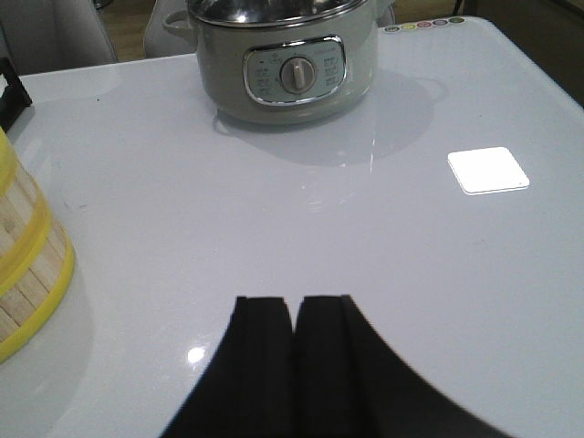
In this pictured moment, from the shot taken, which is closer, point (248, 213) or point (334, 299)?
point (334, 299)

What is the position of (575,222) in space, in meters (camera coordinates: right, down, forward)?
(0.270, 0.013, 0.427)

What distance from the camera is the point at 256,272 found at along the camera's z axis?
416mm

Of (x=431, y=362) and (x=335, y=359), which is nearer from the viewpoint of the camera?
(x=335, y=359)

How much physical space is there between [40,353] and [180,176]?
0.788 ft

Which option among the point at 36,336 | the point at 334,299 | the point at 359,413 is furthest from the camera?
the point at 36,336

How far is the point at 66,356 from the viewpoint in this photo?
0.38 meters

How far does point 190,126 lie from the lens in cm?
62.5

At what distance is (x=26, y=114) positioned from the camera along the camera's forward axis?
69.6 cm

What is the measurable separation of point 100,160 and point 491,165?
0.47 m

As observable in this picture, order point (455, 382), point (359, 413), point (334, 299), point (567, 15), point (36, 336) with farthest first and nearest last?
point (567, 15)
point (36, 336)
point (455, 382)
point (334, 299)
point (359, 413)

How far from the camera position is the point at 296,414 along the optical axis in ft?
0.26

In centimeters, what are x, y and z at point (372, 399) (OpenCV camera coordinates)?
(1.4, 3.2, 7.6)

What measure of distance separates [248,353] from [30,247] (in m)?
0.36

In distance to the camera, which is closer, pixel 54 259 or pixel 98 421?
pixel 98 421

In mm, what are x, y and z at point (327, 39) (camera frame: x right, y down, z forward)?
(43, -189, 506)

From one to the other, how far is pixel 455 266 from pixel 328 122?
27.4cm

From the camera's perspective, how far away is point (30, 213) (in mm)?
394

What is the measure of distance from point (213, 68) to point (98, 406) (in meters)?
0.39

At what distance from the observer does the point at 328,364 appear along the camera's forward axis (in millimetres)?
91

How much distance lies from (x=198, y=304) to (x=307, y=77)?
0.931 feet

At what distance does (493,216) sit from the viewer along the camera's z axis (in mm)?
440

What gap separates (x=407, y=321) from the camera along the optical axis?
364 millimetres
